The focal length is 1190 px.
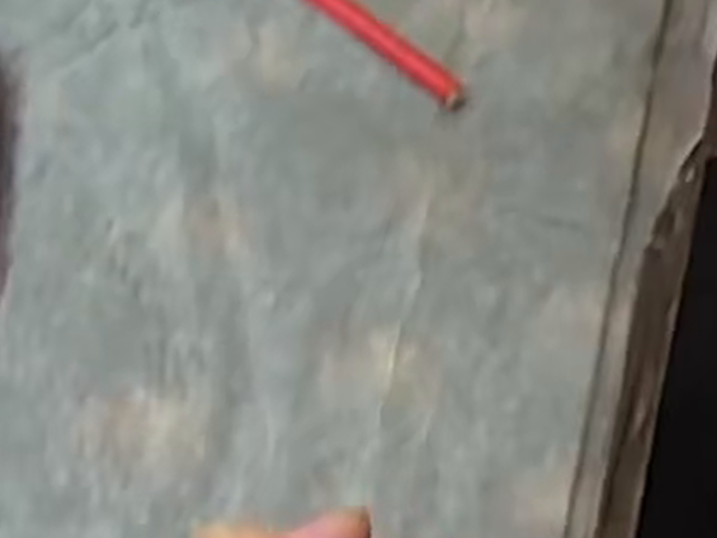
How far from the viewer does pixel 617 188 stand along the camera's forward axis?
0.998ft

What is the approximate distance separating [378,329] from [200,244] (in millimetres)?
49

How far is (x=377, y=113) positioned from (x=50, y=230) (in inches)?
3.47

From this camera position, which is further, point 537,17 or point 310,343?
point 537,17

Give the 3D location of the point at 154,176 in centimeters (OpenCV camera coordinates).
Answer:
(-5.2, -2.4, 30.3)

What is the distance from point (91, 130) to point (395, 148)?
0.079 meters

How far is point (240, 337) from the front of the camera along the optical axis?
288mm

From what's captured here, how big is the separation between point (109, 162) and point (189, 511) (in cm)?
9.2

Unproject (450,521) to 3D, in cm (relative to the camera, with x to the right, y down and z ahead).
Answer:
(2.1, 5.9, 27.5)

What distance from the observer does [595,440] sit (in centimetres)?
28.5

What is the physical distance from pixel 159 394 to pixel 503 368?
0.083 m

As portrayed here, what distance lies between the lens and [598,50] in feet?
1.031

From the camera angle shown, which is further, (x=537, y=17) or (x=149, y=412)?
(x=537, y=17)

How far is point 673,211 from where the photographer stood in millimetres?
311

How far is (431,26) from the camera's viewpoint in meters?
0.316

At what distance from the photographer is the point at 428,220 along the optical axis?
0.298 meters

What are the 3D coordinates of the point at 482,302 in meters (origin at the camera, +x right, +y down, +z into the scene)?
(0.030, 0.008, 0.290)

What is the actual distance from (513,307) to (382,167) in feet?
0.160

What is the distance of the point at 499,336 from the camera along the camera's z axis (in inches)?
11.33

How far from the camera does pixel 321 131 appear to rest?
0.307 meters
